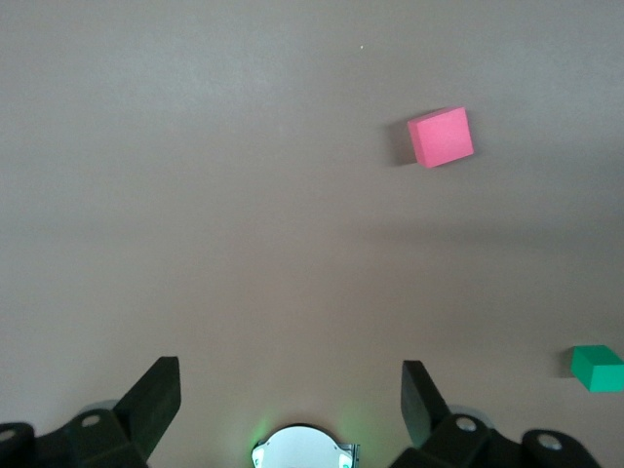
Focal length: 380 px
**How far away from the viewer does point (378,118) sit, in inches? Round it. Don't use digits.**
Twenty inches

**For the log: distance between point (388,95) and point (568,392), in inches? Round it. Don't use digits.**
Twenty-three inches

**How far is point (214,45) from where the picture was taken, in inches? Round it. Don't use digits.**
Twenty inches

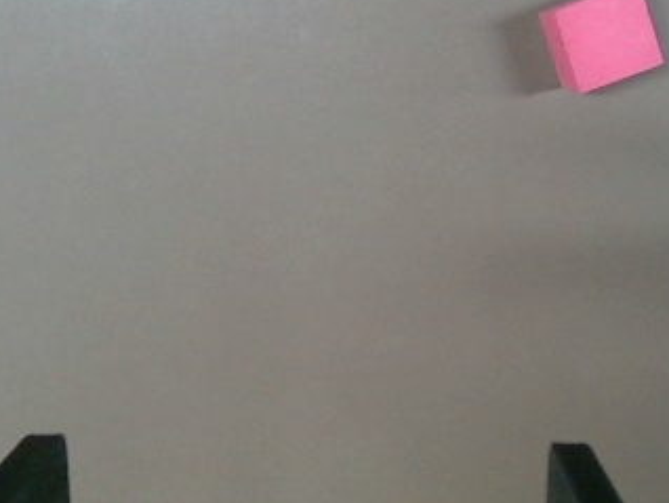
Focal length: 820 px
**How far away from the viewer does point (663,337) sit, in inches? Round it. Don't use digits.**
Twenty-five inches

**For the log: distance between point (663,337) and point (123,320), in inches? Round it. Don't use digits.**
Seventeen inches

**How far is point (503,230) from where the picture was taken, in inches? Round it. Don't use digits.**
Twenty-five inches

